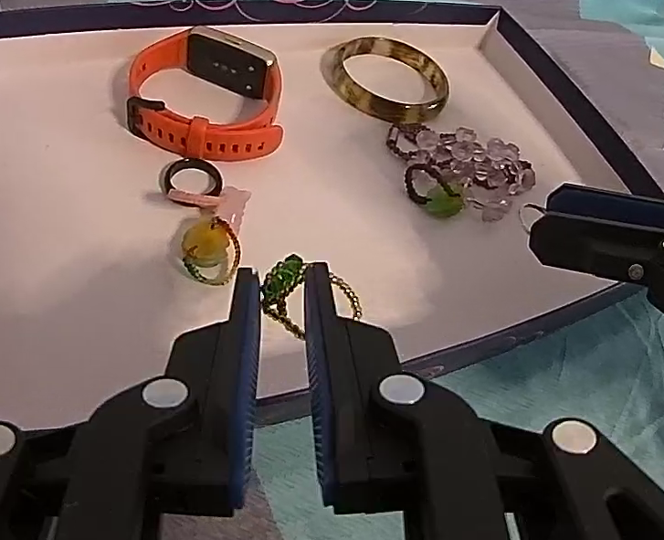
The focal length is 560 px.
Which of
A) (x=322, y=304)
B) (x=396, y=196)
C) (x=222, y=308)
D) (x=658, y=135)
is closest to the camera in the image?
(x=322, y=304)

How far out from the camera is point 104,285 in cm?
17.6

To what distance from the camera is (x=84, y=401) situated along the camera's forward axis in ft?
0.503

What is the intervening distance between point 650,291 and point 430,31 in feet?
0.677

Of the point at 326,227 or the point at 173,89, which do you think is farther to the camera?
the point at 173,89

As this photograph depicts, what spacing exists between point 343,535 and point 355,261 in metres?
0.099

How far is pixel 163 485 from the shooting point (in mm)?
73

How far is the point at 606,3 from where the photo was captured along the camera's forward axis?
469 millimetres

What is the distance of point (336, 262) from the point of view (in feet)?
0.679

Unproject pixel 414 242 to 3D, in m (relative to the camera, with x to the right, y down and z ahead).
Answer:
(0.033, -0.010, 0.222)

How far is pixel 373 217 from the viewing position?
223 mm

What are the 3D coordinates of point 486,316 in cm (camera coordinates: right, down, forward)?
(5.9, 1.9, 21.0)

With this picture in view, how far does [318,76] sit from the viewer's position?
265 mm

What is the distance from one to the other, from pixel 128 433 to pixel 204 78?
0.205 metres

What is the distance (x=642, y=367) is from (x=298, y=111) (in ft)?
0.637

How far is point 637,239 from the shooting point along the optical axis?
0.160 meters

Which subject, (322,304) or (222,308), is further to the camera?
(222,308)

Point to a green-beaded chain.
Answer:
(284,283)
